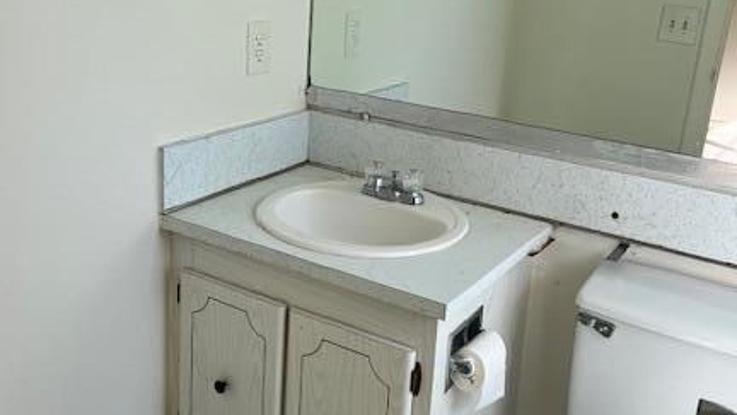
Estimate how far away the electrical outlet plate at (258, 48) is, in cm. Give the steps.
Edges: (259, 21), (258, 75)
True span ≈ 13.3 cm
Span in the image = √((259 - 258)² + (75 - 21)²) = 54 px
Focal length ≈ 850 px
Depth = focal length · true span / span in the image = 850 · 13.3 / 54 = 209.4 cm
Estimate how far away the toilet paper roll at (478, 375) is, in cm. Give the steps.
Edges: (479, 333), (479, 410)
True span ≈ 15.3 cm
Span in the image = 410 - 333 = 77 px
Depth = focal length · true span / span in the image = 850 · 15.3 / 77 = 168.9 cm
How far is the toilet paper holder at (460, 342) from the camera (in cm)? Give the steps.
Edges: (482, 306), (447, 389)
True span ≈ 18.4 cm
Span in the image = √((482 - 447)² + (389 - 306)²) = 90 px
Depth = focal length · true span / span in the image = 850 · 18.4 / 90 = 173.8 cm
